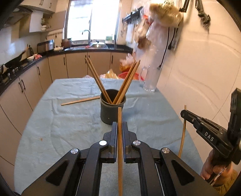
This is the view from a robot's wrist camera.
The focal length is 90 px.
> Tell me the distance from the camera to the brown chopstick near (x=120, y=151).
Around 5 in.
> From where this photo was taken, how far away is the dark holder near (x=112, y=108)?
Approximately 11 in.
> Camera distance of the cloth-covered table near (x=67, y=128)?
I'd estimate 11 in.
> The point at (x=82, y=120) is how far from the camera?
12 in from the camera.
